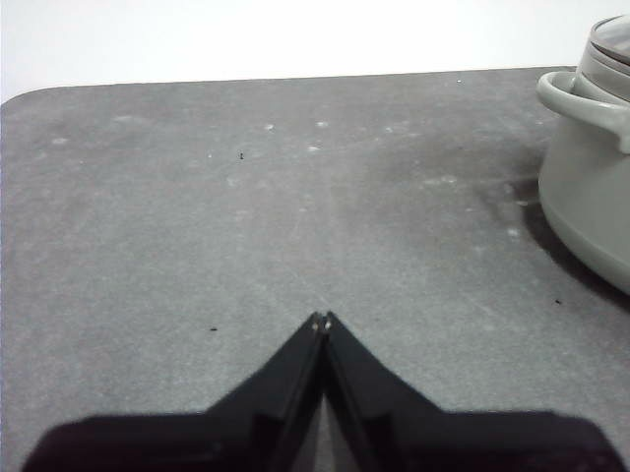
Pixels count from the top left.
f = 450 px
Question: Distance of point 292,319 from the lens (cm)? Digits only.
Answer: 27.9

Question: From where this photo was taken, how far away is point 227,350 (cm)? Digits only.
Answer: 26.0

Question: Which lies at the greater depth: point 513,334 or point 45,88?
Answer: point 45,88

